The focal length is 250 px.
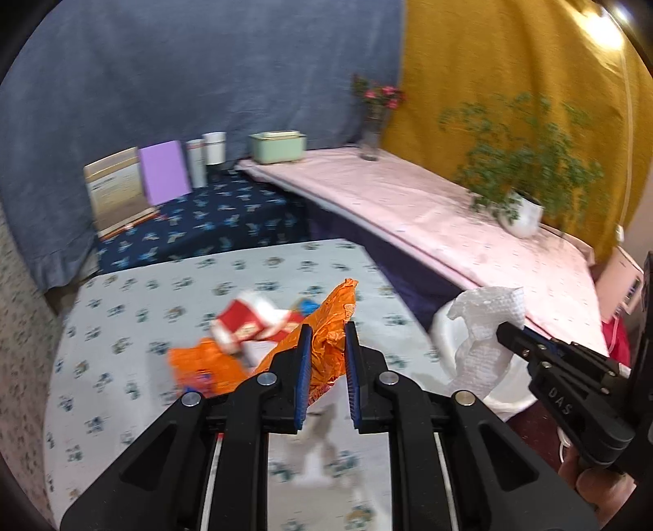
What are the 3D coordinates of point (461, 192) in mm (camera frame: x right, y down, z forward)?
(565, -306, 918)

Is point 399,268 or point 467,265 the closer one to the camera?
point 467,265

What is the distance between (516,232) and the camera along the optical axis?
2.122 feet

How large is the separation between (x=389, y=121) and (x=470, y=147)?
1.421 feet

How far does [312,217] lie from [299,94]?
56.2cm

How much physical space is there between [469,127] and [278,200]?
33.13 inches

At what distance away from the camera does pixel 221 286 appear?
0.420m

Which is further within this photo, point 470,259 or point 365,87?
point 365,87

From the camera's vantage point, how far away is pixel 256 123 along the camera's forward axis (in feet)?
2.902

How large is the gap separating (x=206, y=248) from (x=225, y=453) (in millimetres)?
674

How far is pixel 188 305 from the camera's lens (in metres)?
0.377

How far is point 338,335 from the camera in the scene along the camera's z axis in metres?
0.123

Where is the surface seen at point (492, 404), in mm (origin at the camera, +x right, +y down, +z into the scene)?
(231, 195, 255)

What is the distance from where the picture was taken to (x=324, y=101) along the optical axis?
984 millimetres

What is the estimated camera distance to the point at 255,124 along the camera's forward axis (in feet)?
2.903

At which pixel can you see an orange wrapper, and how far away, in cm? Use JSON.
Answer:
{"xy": [327, 347], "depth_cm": 12.1}

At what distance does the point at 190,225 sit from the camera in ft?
2.072

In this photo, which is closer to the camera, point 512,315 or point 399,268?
point 512,315

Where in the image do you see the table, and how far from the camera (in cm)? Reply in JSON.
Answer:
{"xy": [135, 311], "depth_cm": 34.6}
